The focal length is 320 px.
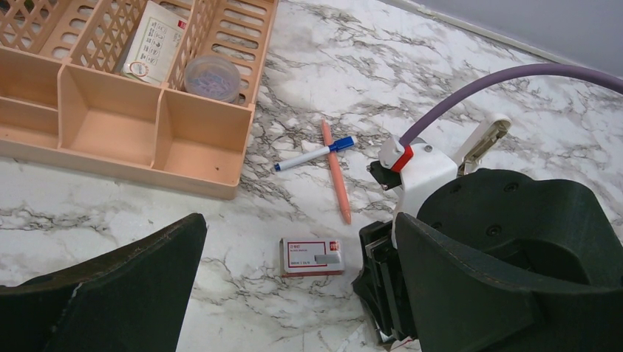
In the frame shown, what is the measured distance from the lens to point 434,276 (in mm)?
101

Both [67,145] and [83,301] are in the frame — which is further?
[67,145]

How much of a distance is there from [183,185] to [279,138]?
0.132 metres

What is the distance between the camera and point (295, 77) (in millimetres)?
452

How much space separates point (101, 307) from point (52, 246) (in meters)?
0.290

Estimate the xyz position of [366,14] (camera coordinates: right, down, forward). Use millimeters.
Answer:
(94, -279, 551)

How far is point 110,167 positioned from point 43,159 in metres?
0.066

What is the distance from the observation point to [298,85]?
448 millimetres

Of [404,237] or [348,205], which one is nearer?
[404,237]

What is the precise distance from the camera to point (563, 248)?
113 mm

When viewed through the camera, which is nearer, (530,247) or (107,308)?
(107,308)

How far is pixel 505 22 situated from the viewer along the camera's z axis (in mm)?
638

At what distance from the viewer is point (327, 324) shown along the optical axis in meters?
0.332

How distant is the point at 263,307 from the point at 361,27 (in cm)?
45.6

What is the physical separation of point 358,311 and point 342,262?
57mm

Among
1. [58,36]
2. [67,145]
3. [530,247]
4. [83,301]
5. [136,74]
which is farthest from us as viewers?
[58,36]

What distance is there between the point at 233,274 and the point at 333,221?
128 millimetres

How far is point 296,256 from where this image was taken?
1.102 ft

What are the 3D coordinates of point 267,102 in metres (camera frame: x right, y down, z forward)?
(-0.058, -0.097, 0.422)

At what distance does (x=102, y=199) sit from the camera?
32.0 cm

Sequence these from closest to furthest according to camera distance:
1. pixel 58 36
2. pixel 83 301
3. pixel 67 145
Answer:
pixel 83 301 → pixel 67 145 → pixel 58 36

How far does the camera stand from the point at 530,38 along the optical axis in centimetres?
66.2

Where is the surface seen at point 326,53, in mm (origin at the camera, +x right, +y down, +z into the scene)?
(23, -186, 487)
